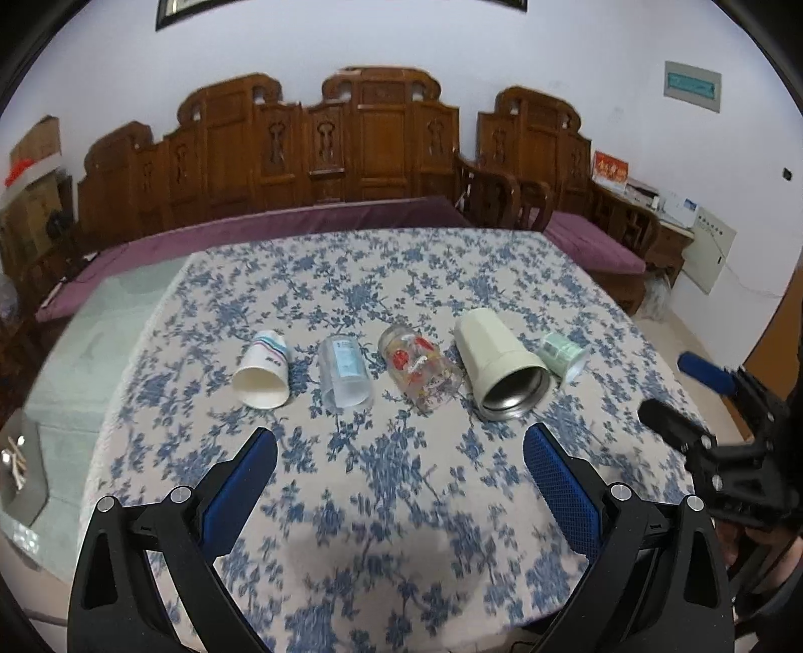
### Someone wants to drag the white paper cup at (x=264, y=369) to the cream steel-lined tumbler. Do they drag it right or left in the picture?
right

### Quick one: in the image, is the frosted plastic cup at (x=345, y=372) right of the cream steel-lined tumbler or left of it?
left

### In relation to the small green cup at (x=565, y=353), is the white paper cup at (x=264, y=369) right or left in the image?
left

